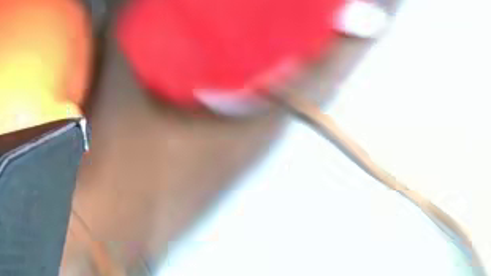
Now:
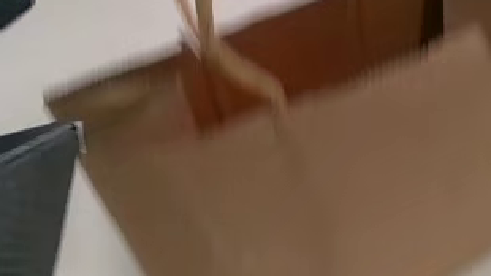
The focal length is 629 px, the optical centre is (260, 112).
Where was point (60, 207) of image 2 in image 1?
on the gripper
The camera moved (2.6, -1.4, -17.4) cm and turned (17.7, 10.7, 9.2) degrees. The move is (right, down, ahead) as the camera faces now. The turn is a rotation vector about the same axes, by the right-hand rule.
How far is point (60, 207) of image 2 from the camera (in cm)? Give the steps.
In image 1: it moves with the camera, so can't triangulate
Depth: about 9.2 cm
